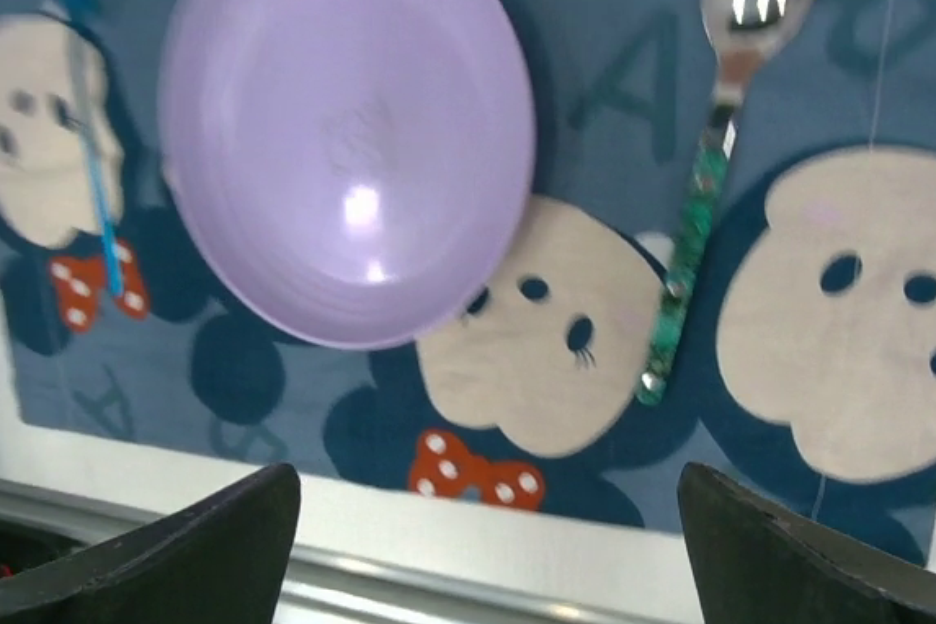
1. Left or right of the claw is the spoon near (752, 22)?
right
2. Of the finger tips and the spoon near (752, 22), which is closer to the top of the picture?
the spoon near (752, 22)
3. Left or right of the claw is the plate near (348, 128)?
left
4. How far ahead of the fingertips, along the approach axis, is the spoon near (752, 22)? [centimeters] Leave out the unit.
19
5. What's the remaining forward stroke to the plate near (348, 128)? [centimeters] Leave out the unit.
22
